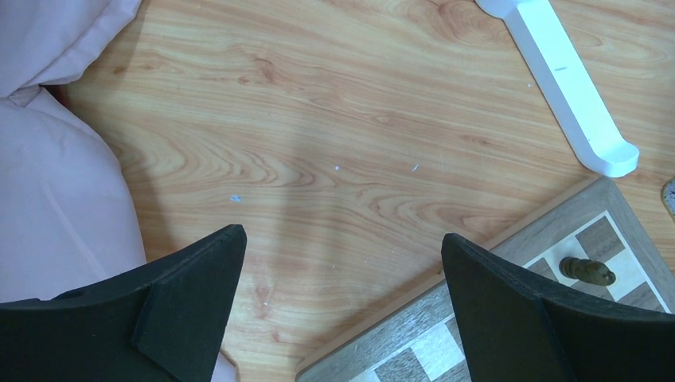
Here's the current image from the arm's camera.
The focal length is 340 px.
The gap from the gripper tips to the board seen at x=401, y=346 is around 13.9 centimetres.
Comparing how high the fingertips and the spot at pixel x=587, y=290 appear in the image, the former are higher.
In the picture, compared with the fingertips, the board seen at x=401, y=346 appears lower.
